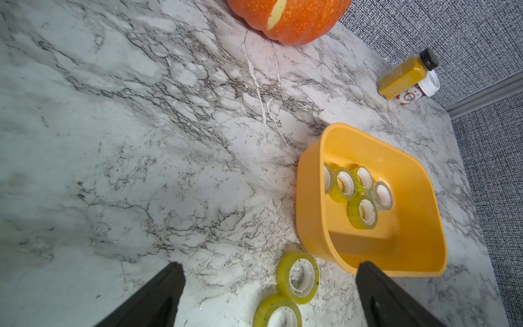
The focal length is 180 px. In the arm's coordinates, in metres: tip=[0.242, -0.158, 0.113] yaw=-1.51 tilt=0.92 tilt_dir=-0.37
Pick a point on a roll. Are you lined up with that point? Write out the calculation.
Roll: pixel (300, 293)
Where the gripper would land if lowered straight down: (217, 253)
Error right in the picture: about 0.089 m
Error up in the picture: about -0.039 m
Picture right, in the arm's axes = (cos(yaw), sin(yaw)) = (cos(-1.51), sin(-1.51)) = (0.061, -0.998)
Picture up, in the arm's axes = (-sin(yaw), cos(yaw)) = (0.998, 0.061)
Move = error right * picture right + error up * picture up = 0.089 * (0.061, -0.998) + (-0.039) * (0.998, 0.061) = (-0.033, -0.091) m
Goal = tip + move = (0.242, -0.158) + (-0.033, -0.091) = (0.209, -0.249) m
Distance to move = sqrt((-0.033)^2 + (-0.091)^2) = 0.097 m
Lined up (within 0.02 m)? 0.097 >= 0.02, so no
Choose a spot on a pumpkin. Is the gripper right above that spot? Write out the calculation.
Pumpkin: pixel (293, 22)
Where the gripper would land if lowered straight down: (217, 253)
Error right in the picture: about 0.061 m
Error up in the picture: about 0.263 m
Picture right, in the arm's axes = (cos(yaw), sin(yaw)) = (cos(-1.51), sin(-1.51)) = (0.061, -0.998)
Picture up, in the arm's axes = (-sin(yaw), cos(yaw)) = (0.998, 0.061)
Move = error right * picture right + error up * picture up = 0.061 * (0.061, -0.998) + 0.263 * (0.998, 0.061) = (0.266, -0.045) m
Goal = tip + move = (0.242, -0.158) + (0.266, -0.045) = (0.508, -0.203) m
Distance to move = sqrt(0.266^2 + (-0.045)^2) = 0.270 m
Lined up (within 0.02 m)? 0.270 >= 0.02, so no
